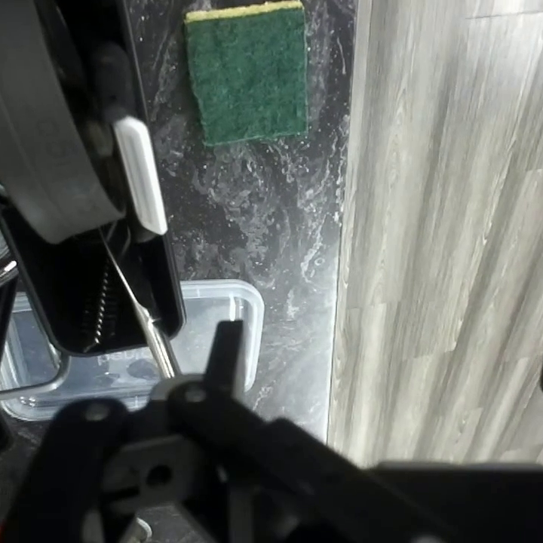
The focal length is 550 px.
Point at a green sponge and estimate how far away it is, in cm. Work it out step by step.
Pixel: (244, 40)
Edge pixels: (191, 79), (305, 66)
Apparent span = sqrt((305 - 191)**2 + (79 - 66)**2) = 115 px
True span ~ 7.0 cm
Depth = focal length * true span / apparent span = 550 * 7.0 / 115 = 33.5 cm
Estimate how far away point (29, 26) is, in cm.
13.3
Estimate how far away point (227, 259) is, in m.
0.449
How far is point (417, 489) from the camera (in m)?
0.087
